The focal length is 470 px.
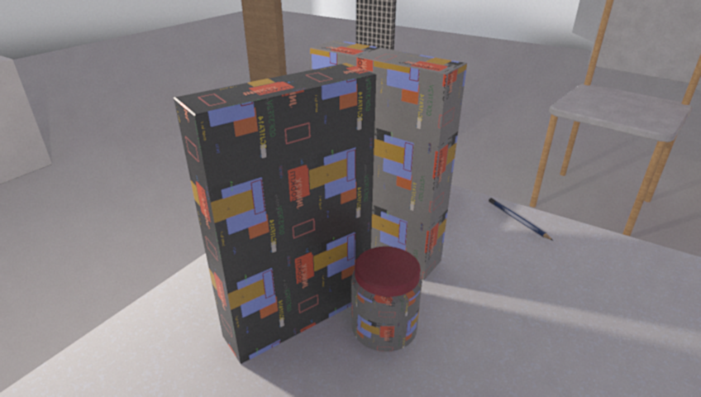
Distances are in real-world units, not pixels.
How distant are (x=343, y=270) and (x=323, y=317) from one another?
69 millimetres

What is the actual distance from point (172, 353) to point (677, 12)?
6.912 ft

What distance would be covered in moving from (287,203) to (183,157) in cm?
219.3

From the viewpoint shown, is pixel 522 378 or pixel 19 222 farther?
pixel 19 222

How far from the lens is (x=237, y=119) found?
0.398 meters

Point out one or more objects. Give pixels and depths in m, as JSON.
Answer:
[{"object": "pencil", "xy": [520, 218], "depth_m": 0.772}, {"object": "box", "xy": [282, 197], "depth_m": 0.464}, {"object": "jar", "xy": [386, 298], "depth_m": 0.503}]

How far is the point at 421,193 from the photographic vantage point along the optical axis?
59.0 cm

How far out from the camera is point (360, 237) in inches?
22.11

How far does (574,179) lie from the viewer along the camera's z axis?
2.292m

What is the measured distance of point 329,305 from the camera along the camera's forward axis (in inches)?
22.94

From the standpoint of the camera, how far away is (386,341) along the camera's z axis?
53.2cm

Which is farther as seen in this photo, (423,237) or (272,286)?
(423,237)

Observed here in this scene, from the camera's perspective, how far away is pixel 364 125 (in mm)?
488

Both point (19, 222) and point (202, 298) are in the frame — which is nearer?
point (202, 298)

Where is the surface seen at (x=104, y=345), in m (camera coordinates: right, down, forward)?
(-0.294, 0.175, 0.556)

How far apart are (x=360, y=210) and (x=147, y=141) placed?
2.441 m

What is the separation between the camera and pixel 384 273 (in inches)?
20.20

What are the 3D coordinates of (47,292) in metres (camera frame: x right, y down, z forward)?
(-1.046, 0.324, 1.608)
